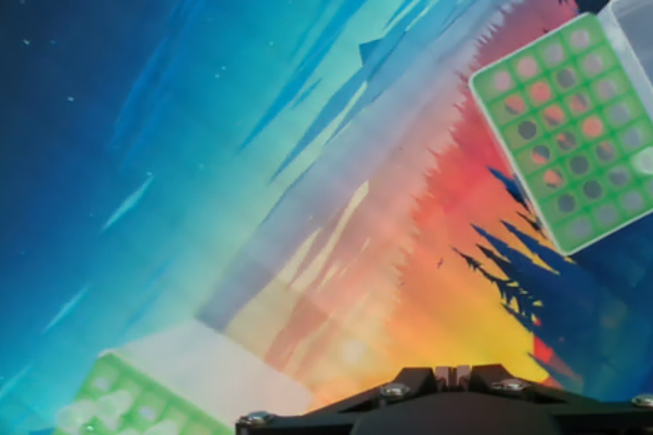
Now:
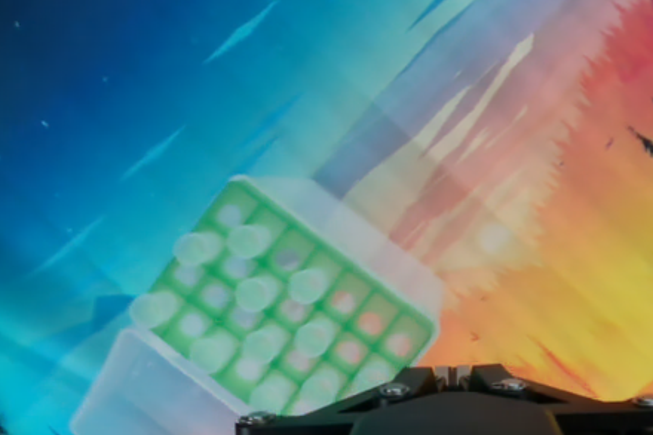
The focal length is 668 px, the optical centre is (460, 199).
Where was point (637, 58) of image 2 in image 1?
[454, 193]
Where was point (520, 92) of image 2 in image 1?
[362, 229]
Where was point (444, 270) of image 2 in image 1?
[314, 383]
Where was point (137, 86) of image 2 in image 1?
[45, 254]
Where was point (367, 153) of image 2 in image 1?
[240, 291]
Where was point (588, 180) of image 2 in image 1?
[425, 295]
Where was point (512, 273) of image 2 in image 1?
[371, 379]
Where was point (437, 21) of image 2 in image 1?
[287, 178]
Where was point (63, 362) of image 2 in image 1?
out of view
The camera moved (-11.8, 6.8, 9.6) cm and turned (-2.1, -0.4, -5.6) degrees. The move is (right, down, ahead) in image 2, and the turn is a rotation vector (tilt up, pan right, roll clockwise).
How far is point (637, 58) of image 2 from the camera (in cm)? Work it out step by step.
In image 1: (454, 193)
Lens distortion: small
With the camera's turn undone = (454, 193) rotated by (2.1, 0.4, 5.6) degrees = (460, 168)
Disparity in x = 460 - 637 = -177 px
Pixels from centre = 460 - 460 = 0 px
Depth = (focal length · move right - pixels from centre · move ahead) / disparity = (668 · (-11.8) - 0 · 9.6) / (-177) = (-7882.4 - 0) / (-177) = -7882.4 / (-177) = 44.5 cm
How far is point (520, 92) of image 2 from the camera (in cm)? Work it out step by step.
In image 1: (362, 229)
Lens distortion: small
With the camera's turn undone = (362, 229) rotated by (2.1, 0.4, 5.6) degrees = (366, 195)
Disparity in x = 366 - 520 = -154 px
Pixels from centre = 366 - 460 = -94 px
Depth = (focal length · move right - pixels from centre · move ahead) / disparity = (668 · (-11.8) - (-94) · 9.6) / (-154) = (-7882.4 - (-902.4)) / (-154) = -6980 / (-154) = 45.3 cm
